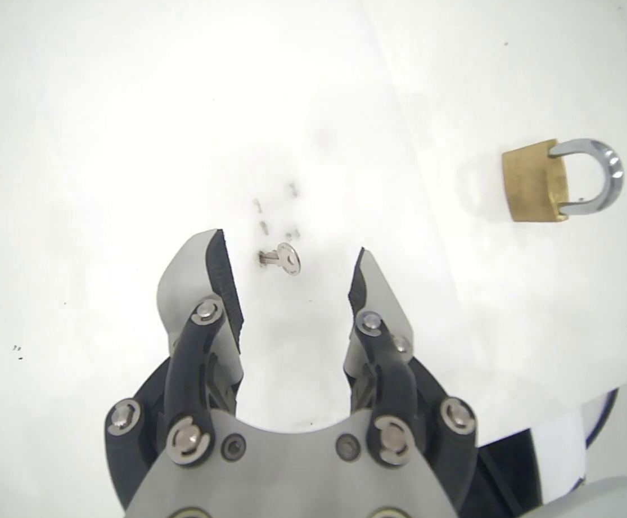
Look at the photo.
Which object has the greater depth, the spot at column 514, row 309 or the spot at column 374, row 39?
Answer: The spot at column 514, row 309
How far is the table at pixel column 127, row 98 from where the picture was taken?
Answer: 15.2 centimetres
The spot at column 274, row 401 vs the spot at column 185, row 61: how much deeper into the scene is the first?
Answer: 3.4 centimetres
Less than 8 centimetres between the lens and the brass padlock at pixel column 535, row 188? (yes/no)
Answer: No
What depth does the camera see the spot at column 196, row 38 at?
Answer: 15.0 centimetres
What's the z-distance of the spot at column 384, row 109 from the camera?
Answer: 16.3 centimetres
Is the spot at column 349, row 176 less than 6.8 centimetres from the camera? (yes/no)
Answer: No
